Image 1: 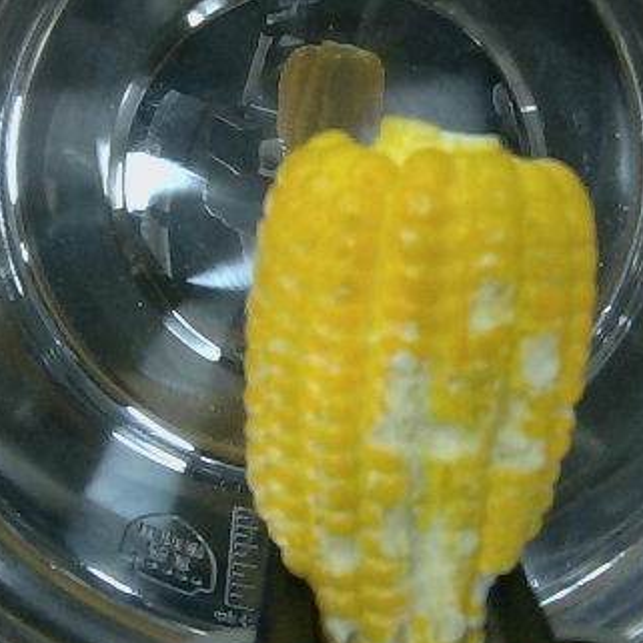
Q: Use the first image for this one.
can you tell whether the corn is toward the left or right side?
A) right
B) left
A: A)
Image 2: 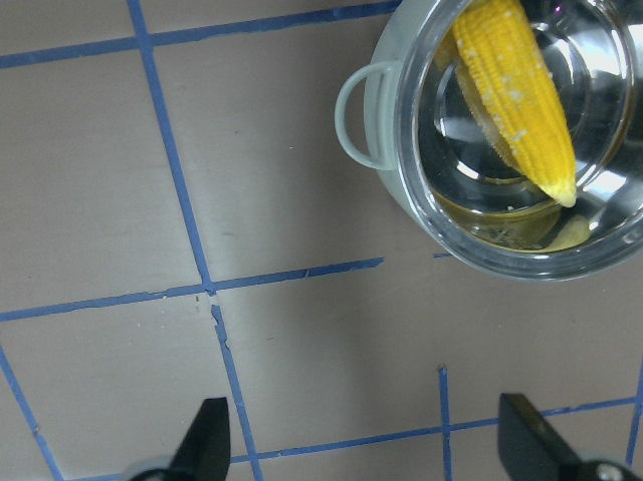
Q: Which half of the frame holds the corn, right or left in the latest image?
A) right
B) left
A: A)
